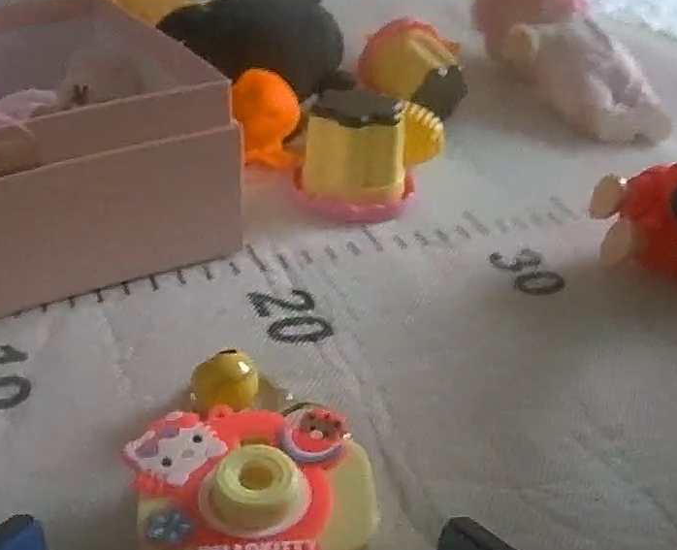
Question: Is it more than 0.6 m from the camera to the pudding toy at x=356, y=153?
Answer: no

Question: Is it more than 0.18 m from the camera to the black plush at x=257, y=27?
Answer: yes

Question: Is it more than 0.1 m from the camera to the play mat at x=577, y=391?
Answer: yes

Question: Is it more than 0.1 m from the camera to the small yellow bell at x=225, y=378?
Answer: yes

